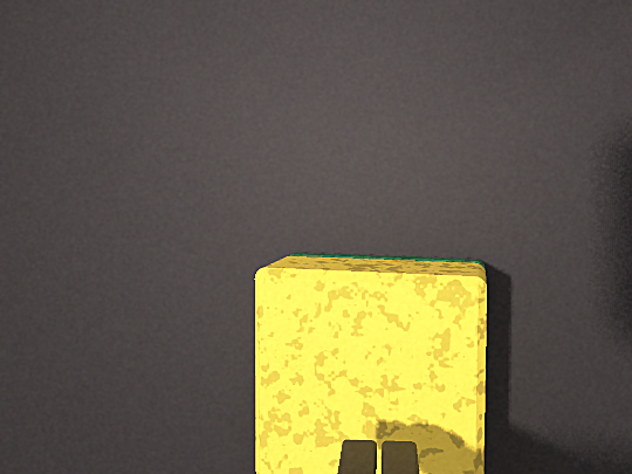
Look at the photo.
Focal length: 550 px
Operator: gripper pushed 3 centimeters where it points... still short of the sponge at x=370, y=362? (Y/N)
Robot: N.
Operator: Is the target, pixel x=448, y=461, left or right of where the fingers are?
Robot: Right.
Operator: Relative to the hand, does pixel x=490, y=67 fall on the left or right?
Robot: Right.
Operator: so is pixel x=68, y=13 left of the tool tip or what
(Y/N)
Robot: Y.
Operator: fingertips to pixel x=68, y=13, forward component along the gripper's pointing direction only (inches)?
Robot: 2.4 inches.
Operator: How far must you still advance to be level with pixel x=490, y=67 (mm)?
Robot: 39 millimeters.
